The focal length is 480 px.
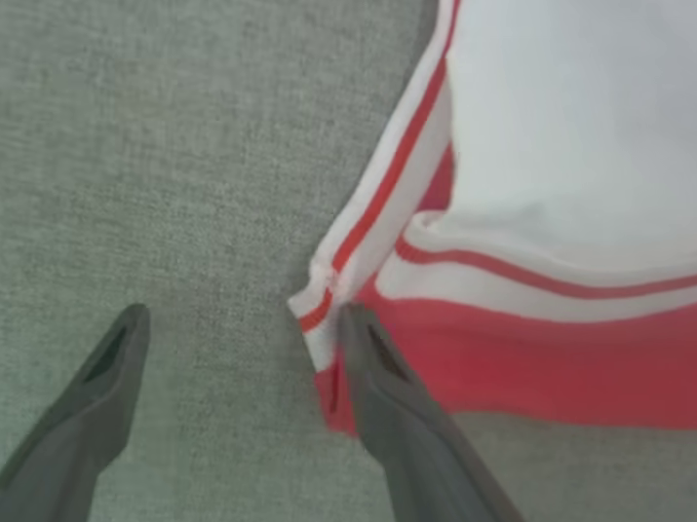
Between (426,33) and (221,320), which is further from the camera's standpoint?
(426,33)

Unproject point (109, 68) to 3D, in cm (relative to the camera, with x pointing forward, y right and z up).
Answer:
(9.6, -5.1, 4.2)

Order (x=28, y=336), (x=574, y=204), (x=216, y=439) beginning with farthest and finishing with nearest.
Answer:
1. (x=574, y=204)
2. (x=216, y=439)
3. (x=28, y=336)

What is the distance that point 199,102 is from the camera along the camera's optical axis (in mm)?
103

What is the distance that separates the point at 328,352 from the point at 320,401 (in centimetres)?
1.3

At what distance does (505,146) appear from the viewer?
0.13m

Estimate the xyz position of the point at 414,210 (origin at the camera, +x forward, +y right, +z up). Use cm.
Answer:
(12.2, 1.5, 1.2)

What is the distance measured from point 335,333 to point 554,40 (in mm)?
94

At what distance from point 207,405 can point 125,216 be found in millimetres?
48

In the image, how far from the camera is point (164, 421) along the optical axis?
0.10 m

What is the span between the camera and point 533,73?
135mm

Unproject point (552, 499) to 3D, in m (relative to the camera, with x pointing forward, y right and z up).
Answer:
(0.158, 0.064, -0.076)

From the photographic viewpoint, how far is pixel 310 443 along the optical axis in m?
0.12

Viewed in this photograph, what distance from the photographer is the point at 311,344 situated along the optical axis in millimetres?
113

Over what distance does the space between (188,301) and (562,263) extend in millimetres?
95

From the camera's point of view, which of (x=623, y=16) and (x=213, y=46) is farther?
(x=623, y=16)

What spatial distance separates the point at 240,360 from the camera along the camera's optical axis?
106mm

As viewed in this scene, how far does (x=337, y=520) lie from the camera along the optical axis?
0.13 metres

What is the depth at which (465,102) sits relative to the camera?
126 mm

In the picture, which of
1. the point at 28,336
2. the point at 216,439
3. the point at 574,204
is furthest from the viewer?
the point at 574,204

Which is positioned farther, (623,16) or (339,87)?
(623,16)

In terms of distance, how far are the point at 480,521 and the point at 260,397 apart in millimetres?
60

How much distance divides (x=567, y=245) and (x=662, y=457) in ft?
0.29
